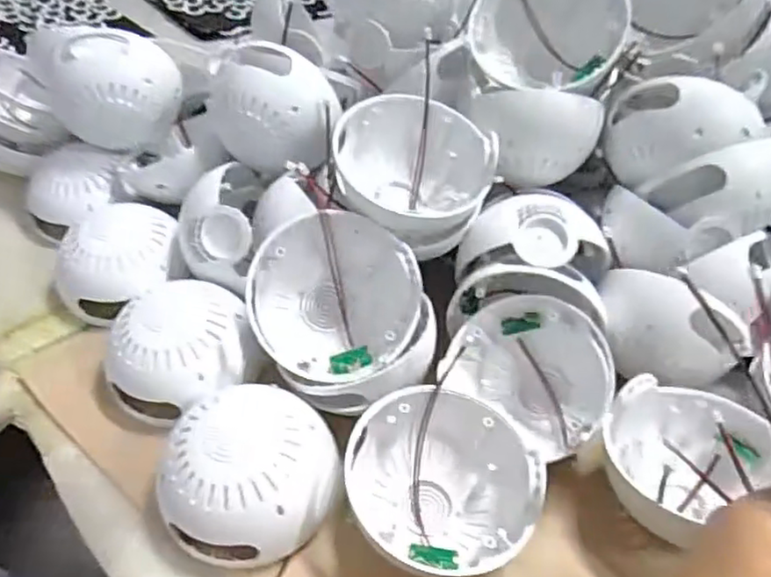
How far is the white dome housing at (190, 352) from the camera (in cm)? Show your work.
Endpoints: (106, 383), (244, 306)
Real size ≈ 11.8 cm
Apparent size = √((244 − 106)² + (383 − 306)²) = 158 px
Focal length ≈ 650 px
Depth = focal length × real size / apparent size = 650 × 11.8 / 158 = 48.5 cm
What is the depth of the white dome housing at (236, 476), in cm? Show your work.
Endpoints: (155, 475), (341, 475)
Real size ≈ 11.9 cm
Apparent size = 341 − 155 = 186 px
Depth = focal length × real size / apparent size = 650 × 11.9 / 186 = 41.6 cm
